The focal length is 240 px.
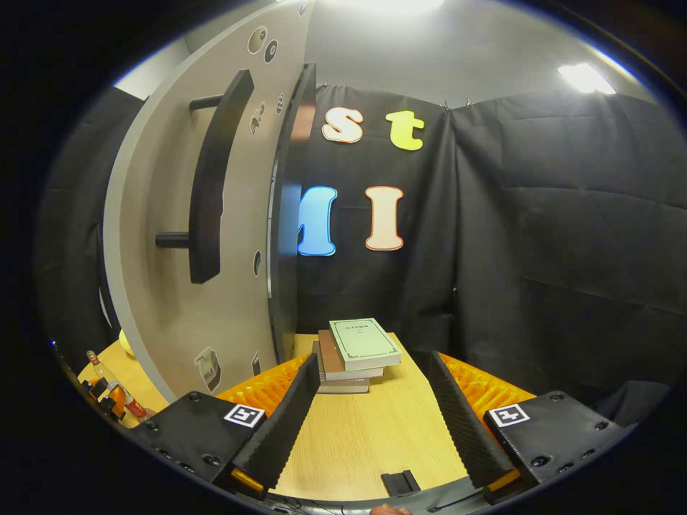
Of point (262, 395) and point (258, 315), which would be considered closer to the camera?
point (262, 395)

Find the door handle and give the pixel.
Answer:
(210, 179)

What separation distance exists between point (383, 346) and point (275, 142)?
0.592 metres

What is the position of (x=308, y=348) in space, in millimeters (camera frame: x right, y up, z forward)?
(-126, -347, 717)

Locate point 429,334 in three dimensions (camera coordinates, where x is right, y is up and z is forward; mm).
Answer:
(376, -395, 927)

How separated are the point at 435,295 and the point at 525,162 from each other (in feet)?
2.386

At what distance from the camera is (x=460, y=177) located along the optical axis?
844 millimetres

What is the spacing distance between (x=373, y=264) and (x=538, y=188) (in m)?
0.715

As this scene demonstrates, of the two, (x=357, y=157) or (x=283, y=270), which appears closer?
(x=283, y=270)

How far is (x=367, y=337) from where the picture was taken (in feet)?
2.047

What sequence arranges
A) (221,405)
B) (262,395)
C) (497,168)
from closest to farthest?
(221,405), (262,395), (497,168)

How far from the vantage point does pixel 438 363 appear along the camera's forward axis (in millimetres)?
116

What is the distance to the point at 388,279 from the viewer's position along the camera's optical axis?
927mm

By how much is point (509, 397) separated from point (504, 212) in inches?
32.70

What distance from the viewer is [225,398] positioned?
0.081 meters

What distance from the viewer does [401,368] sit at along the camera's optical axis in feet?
1.949

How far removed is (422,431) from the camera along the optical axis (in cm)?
33.3

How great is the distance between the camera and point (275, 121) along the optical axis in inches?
12.41
